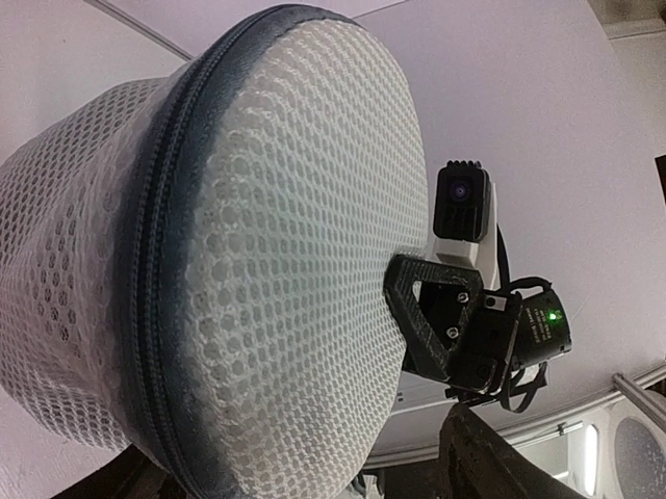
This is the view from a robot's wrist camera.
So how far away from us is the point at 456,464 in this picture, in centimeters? 7.9cm
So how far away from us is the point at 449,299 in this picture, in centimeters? 19.0cm
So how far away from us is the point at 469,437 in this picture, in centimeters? 7.5cm
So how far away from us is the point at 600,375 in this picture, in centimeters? 65.3cm
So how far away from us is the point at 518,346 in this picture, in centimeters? 23.8cm
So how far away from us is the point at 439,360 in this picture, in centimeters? 17.2cm
